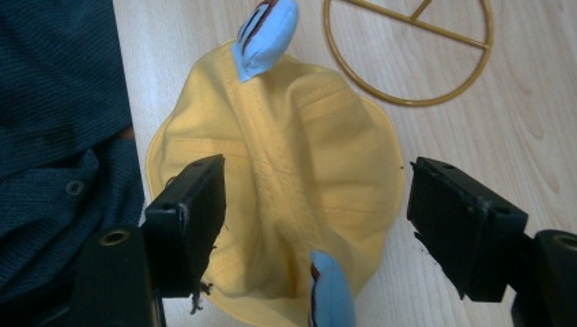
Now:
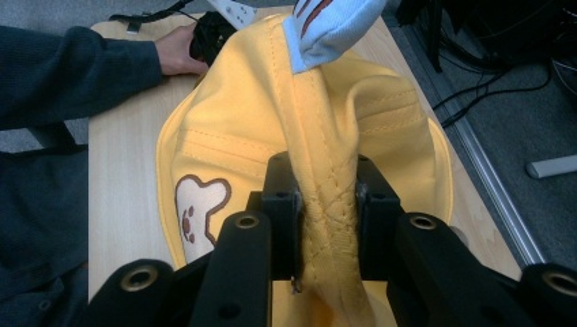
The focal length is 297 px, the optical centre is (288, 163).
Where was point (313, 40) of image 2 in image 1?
moved
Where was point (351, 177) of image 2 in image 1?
moved
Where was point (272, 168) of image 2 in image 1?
moved
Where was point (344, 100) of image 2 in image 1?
moved
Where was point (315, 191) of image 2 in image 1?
moved
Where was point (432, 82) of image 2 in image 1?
out of view
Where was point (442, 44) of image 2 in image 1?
out of view
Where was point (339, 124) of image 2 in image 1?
moved
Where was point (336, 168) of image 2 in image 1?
moved
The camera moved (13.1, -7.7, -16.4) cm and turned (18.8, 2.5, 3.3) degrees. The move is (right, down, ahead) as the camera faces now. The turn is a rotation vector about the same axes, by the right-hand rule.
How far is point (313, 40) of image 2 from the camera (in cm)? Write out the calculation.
Match in image 1: it moved, so can't triangulate
Depth ≈ 8.3 cm
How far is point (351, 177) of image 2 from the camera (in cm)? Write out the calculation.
Match in image 1: it moved, so can't triangulate
Depth ≈ 8.8 cm
